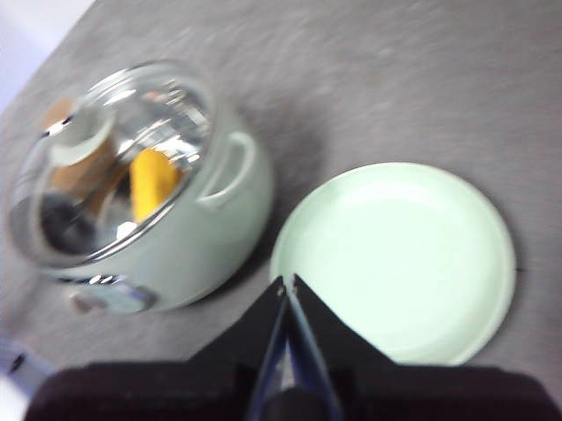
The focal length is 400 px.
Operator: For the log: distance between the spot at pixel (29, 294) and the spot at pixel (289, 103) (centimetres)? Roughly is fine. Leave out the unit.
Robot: 44
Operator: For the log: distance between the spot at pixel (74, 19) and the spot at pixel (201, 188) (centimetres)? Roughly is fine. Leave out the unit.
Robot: 94
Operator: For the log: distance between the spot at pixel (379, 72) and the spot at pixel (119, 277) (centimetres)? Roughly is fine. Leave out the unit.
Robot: 37
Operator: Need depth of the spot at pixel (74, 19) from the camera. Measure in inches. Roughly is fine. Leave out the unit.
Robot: 40
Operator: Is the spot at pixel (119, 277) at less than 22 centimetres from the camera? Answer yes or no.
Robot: No
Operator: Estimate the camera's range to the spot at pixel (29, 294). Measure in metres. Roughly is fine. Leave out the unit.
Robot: 0.55
